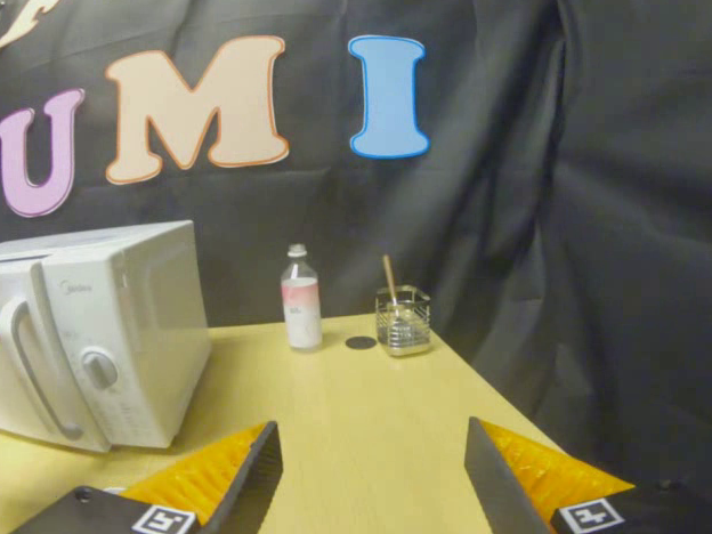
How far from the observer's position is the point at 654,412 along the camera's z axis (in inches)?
20.46

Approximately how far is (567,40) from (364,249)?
75.5 cm

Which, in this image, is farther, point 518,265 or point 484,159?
point 518,265

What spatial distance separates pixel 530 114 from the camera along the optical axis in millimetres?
681

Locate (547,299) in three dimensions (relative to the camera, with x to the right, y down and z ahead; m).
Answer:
(0.462, 0.087, 0.793)

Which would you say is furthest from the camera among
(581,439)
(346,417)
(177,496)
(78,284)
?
(581,439)

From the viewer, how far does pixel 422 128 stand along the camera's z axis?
2.165ft

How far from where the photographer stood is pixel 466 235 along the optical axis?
73.7 centimetres

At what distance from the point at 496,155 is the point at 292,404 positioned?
66.1 cm

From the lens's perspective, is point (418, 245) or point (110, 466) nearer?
point (110, 466)

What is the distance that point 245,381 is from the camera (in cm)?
48.3

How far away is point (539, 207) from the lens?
2.466 feet

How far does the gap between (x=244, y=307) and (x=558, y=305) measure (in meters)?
0.71

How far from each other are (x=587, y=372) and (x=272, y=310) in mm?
741

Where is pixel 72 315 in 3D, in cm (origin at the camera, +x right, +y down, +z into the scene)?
(-26.3, 4.8, 26.0)

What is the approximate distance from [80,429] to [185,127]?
1.901 feet

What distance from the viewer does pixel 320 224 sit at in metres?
0.67

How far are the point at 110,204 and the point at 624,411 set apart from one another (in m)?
1.20

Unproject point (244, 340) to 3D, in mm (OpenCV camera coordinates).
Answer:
(-203, 151, 629)

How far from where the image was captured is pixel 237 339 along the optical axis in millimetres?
630

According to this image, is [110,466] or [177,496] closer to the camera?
[177,496]

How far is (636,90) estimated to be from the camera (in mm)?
484

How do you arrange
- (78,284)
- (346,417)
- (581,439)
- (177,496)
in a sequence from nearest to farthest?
(177,496) → (78,284) → (346,417) → (581,439)
